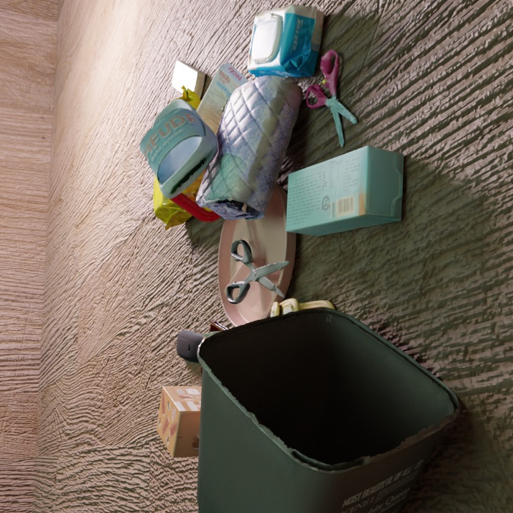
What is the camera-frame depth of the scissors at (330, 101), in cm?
85.5
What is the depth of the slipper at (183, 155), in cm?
98.8
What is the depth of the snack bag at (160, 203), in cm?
125.8
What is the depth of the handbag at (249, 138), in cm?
93.9
